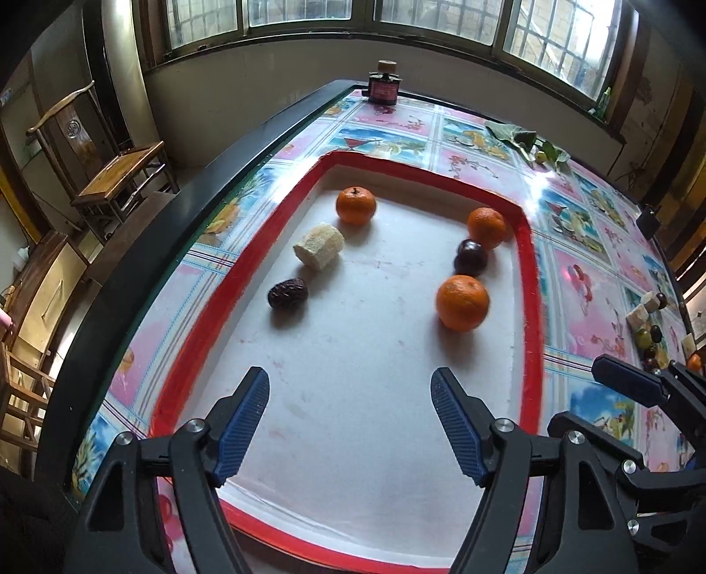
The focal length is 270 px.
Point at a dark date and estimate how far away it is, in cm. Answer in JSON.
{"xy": [288, 292], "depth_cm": 17.3}
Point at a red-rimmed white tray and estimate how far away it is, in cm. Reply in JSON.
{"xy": [532, 283], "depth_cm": 18.0}
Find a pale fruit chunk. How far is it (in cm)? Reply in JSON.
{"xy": [319, 245], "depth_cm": 18.2}
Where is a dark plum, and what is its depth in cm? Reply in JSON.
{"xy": [471, 257], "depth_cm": 18.8}
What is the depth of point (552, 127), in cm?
82.4
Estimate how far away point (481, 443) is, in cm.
6.6
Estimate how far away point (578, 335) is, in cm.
18.4
